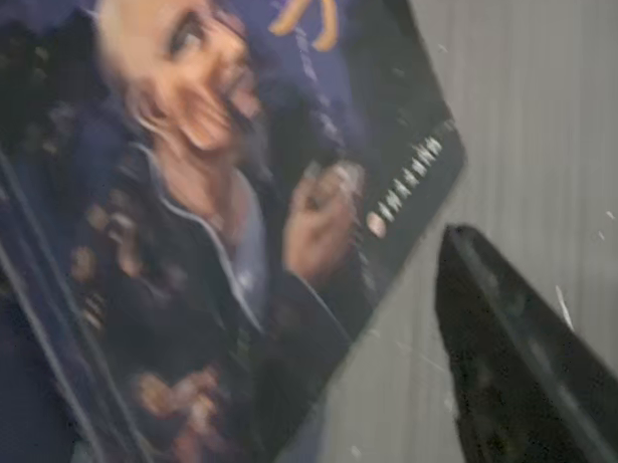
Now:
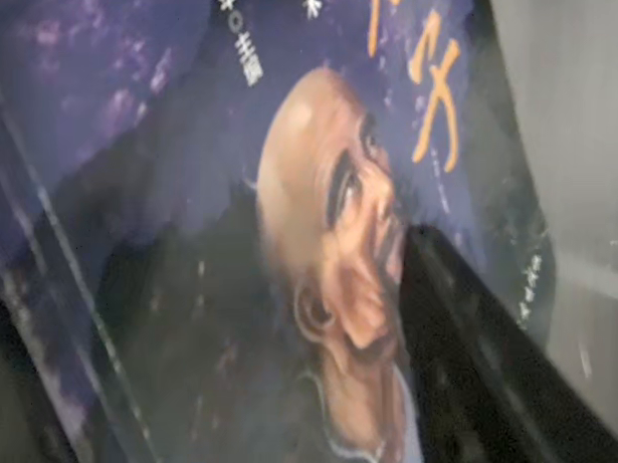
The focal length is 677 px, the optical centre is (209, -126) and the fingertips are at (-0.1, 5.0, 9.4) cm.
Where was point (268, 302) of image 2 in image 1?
[103, 91]
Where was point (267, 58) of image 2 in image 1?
out of view
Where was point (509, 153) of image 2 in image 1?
[407, 50]
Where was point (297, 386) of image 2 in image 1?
[129, 151]
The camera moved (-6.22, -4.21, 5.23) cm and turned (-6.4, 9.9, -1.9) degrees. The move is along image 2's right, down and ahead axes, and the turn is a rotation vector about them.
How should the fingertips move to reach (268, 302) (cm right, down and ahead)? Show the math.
In image 1: (103, 91)
Lens distortion: small
Corrected for the turn = (103, 91) rotated by (6.4, -9.9, 1.9) degrees = (-23, 12)
Shift in x = -23 - 268 = -291 px
Pixels from centre = -23 - 209 = -232 px
Depth = (focal length × move right - pixels from centre × move ahead) / shift = (677 × (-6.22) - (-232) × 5.23) / (-291) = (-4210.94 - (-1213.36)) / (-291) = -2997.58 / (-291) = 10.3 cm
Right of the camera ≈ 0.9 cm
Down from the camera ≈ 6.1 cm
From the fingertips = (right, down, depth) - fingertips = (0.9, 6.1, 10.3) - (-0.1, 5.0, 9.4) = (1.0, 1.1, 0.9) cm
Between the fingers? maybe
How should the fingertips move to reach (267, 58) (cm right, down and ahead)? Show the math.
In image 1: out of view, so can't triangulate
Depth by eye ≈ 11.8 cm
Right of the camera ≈ 1.0 cm
Down from the camera ≈ 3.0 cm
From the fingertips = (right, down, depth) - fingertips = (1.0, 3.0, 11.8) - (-0.1, 5.0, 9.4) = (1.1, -2.0, 2.4) cm
Between the fingers? no
